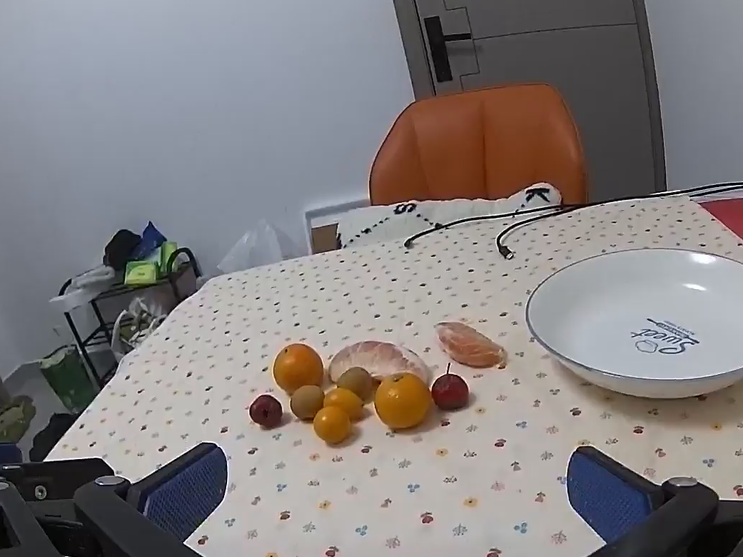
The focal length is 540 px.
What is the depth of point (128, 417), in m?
0.453
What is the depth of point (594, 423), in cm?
31.9
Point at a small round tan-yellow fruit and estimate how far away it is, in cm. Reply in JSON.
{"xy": [333, 424], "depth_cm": 35.7}
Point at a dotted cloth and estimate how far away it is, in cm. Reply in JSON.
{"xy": [460, 505], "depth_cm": 28.7}
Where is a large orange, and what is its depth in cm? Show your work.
Position in the image: (405, 402)
Opposite edges: (375, 409), (429, 393)
Size in pixels = √((429 − 375)² + (409 − 393)²) = 56 px
Real size ≈ 3.8 cm
Distance from the camera = focal length × real size / size in pixels = 540 × 3.8 / 56 = 36.6 cm
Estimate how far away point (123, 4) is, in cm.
161.2
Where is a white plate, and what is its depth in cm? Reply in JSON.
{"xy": [642, 321], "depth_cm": 40.0}
